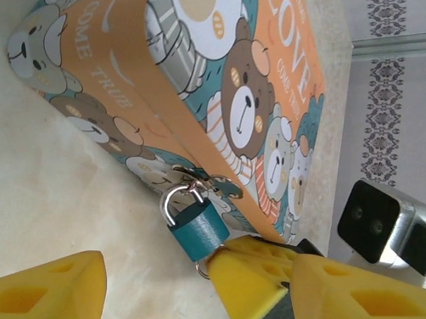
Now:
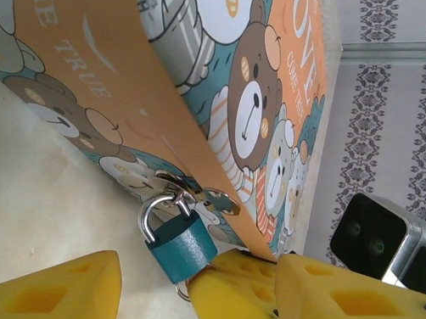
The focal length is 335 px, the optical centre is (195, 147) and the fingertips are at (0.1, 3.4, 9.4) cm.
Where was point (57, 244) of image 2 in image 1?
[92, 239]
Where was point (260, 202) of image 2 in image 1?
[261, 186]
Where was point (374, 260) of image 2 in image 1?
[374, 239]
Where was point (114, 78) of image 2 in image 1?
[133, 92]
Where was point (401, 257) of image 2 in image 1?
[398, 234]
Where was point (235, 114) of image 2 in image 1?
[229, 113]
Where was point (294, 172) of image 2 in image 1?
[295, 163]
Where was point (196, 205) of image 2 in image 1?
[209, 194]
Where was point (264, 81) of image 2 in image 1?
[254, 86]
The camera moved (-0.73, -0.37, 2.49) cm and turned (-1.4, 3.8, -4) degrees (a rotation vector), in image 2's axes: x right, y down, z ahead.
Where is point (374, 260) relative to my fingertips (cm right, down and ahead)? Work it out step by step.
Same point in image 1: (374, 239)
Lens distortion: small
With the camera's turn undone = (374, 239) rotated by (1.4, -3.8, 4) degrees = (339, 239)
Disparity in x = 339 - 374 = -35 px
Pixels from centre = 339 - 195 = 144 px
Depth = (focal length * move right - pixels from centre * move ahead) / disparity = (335 * (-0.73) - 144 * 2.49) / (-35) = (-244.55 - 358.56) / (-35) = -603.11 / (-35) = 17.2 cm
Right of the camera: about 9.3 cm
Down from the camera: about 5.9 cm
From the fingertips = (right, down, depth) - fingertips = (9.3, 5.9, 17.2) - (0.1, 3.4, 9.4) = (9.2, 2.5, 7.8) cm
Is that point where the fingertips would close? no
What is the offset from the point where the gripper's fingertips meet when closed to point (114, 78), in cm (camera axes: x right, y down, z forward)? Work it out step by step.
Same point in image 1: (133, 92)
Lens distortion: small
With the camera's turn undone = (133, 92) rotated by (1.4, -3.8, 4) degrees = (114, 78)
Disparity in x = 114 - 114 = 0 px, too small to triangulate
Depth: about 7.8 cm
Right of the camera = (x - centre x) * depth / focal length = (114 - 195) * 7.8 / 335 = -1.9 cm
Down from the camera = (y - centre y) * depth / focal length = (78 - 147) * 7.8 / 335 = -1.6 cm
From the fingertips = (right, down, depth) - fingertips = (-1.9, -1.6, 7.8) - (0.1, 3.4, 9.4) = (-2.0, -5.0, -1.6) cm
Is that point where the fingertips would close? no
